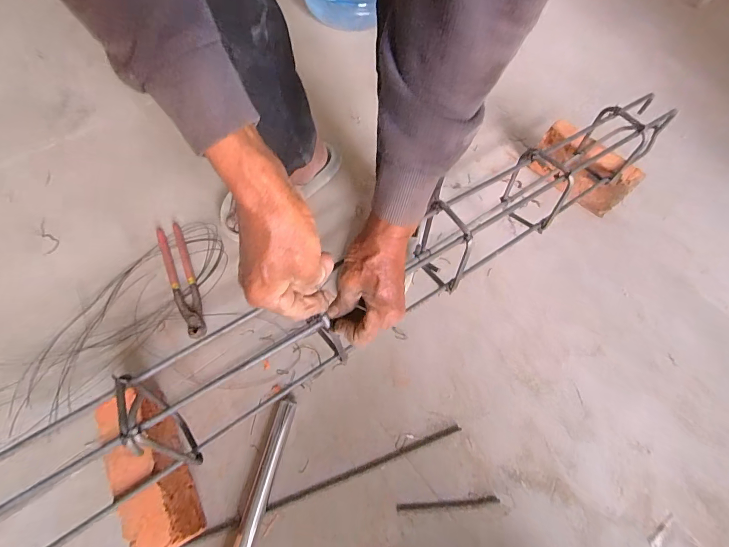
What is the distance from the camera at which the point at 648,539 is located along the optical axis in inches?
18.95

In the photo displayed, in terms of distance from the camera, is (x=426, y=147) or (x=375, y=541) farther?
(x=375, y=541)

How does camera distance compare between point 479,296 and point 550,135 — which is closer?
point 479,296

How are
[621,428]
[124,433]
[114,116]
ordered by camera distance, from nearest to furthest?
1. [124,433]
2. [621,428]
3. [114,116]

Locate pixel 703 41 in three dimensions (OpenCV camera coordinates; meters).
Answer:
(1.019, -0.697, 1.086)

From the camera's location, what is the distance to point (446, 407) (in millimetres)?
553

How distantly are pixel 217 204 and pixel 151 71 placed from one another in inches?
20.30

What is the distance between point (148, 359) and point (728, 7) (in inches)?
68.85

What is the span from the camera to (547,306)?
25.64 inches

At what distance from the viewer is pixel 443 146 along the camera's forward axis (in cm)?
26.8

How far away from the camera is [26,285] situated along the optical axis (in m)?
0.586

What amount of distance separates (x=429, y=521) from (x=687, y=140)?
112.0 cm

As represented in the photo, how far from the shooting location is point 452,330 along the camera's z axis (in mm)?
607

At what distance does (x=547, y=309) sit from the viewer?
647 mm

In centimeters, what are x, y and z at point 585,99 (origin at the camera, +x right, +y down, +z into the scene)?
(75.9, -59.9, 124.0)

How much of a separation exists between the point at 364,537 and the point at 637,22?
161.9 cm

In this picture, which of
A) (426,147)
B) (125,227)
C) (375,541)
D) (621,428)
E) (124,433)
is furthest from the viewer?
(125,227)

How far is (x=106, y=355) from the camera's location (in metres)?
0.549

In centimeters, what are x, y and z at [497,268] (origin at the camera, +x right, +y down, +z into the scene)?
(24.6, -1.0, 66.8)

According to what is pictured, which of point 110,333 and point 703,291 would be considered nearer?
point 110,333

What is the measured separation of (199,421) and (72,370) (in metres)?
0.203

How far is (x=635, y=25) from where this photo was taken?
1.173 metres

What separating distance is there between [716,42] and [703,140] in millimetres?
404
